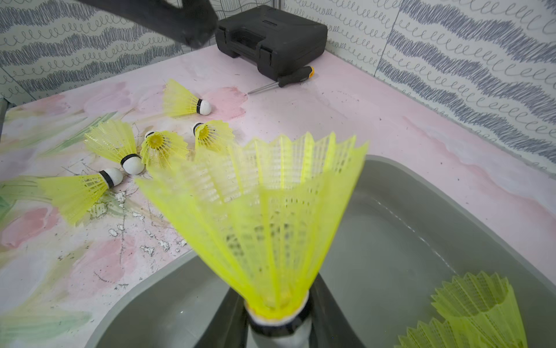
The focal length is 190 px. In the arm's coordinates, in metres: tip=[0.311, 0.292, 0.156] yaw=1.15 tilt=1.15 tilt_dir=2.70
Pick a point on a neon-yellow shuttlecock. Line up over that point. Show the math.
Neon-yellow shuttlecock: pixel (475, 302)
Going straight down, the gripper lands at: (272, 312)
Gap right in the picture: about 0.197 m
Gap up in the picture: about 0.006 m
Picture right, in the arm's axes = (cos(yaw), sin(yaw)) = (cos(1.15), sin(1.15)) = (0.408, 0.913)
Picture up, in the arm's axes = (-sin(yaw), cos(yaw)) = (-0.913, 0.408)
Move = gap right * picture right + gap up * picture up = 0.197 * (0.408, 0.913) + 0.006 * (-0.913, 0.408) = (0.075, 0.182) m
Target = tip + move = (0.311, 0.292) + (0.075, 0.182) = (0.386, 0.474) m
Distance to move = sqrt(0.075^2 + 0.182^2) = 0.197 m
Lined up already (within 0.02 m)? 0.197 >= 0.02, so no
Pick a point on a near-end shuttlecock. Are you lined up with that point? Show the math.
Near-end shuttlecock: pixel (213, 133)
Going straight down, the gripper lands at: (272, 312)
Gap right in the picture: about -0.104 m
Gap up in the picture: about 0.233 m
Picture right, in the arm's axes = (cos(yaw), sin(yaw)) = (cos(1.15), sin(1.15)) = (0.408, 0.913)
Picture up, in the arm's axes = (-sin(yaw), cos(yaw)) = (-0.913, 0.408)
Move = gap right * picture right + gap up * picture up = -0.104 * (0.408, 0.913) + 0.233 * (-0.913, 0.408) = (-0.255, 0.000) m
Target = tip + move = (0.311, 0.292) + (-0.255, 0.000) = (0.056, 0.292) m
Distance to move = sqrt((-0.255)^2 + 0.000^2) = 0.255 m
Lined up (within 0.02 m)? 0.255 >= 0.02, so no
